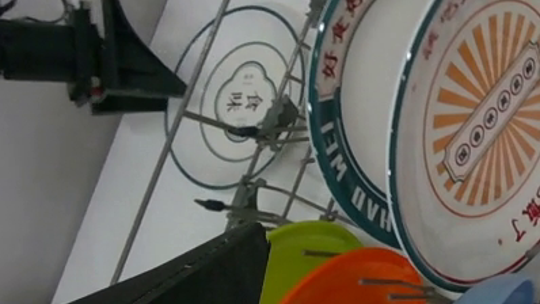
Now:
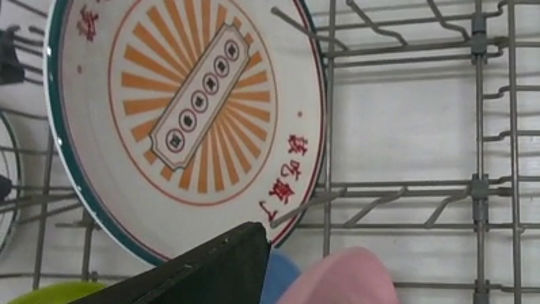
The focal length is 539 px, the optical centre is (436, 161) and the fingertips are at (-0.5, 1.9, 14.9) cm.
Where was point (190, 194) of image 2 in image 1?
[460, 206]
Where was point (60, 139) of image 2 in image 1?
[389, 154]
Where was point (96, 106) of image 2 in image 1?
[415, 120]
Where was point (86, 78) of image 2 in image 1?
[415, 95]
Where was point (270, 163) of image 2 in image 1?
[530, 182]
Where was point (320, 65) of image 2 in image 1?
out of view
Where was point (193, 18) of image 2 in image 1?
[506, 35]
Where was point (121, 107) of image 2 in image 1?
[431, 121]
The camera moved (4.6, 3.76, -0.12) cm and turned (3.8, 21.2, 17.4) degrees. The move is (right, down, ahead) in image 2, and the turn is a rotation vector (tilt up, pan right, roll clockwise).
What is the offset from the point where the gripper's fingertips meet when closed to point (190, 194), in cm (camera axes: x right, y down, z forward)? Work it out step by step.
In image 1: (460, 206)
Lens distortion: small
Without the rotation = (460, 206) rotated by (-3.8, -21.2, -17.4) degrees = (276, 267)
Parallax in x = 276 - 190 = 86 px
Pixels from centre = 276 - 436 = -160 px
Depth = (focal length · move right - pixels from centre · move ahead) / parallax = (539 · 4.6 - (-160) · (-0.12)) / 86 = (2479.4 - 19.2) / 86 = 2460.2 / 86 = 28.6 cm
Right of the camera ≈ -13.2 cm
Down from the camera ≈ 1.8 cm
From the fingertips = (right, down, depth) - fingertips = (-13.2, 1.8, 28.6) - (-0.5, 1.9, 14.9) = (-12.7, -0.1, 13.7) cm
Is that point where the fingertips would close? no
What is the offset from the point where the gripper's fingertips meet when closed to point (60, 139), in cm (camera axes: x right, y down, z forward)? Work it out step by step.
In image 1: (389, 154)
Lens distortion: small
Without the rotation = (389, 154) rotated by (-3.8, -21.2, -17.4) degrees = (180, 239)
Parallax in x = 180 - 60 = 120 px
Pixels from centre = 180 - 436 = -256 px
Depth = (focal length · move right - pixels from centre · move ahead) / parallax = (539 · 4.6 - (-256) · (-0.12)) / 120 = (2479.4 - 30.72) / 120 = 2448.68 / 120 = 20.4 cm
Right of the camera ≈ -14.5 cm
Down from the camera ≈ -0.9 cm
From the fingertips = (right, down, depth) - fingertips = (-14.5, -0.9, 20.4) - (-0.5, 1.9, 14.9) = (-14.0, -2.8, 5.5) cm
Is that point where the fingertips would close? no
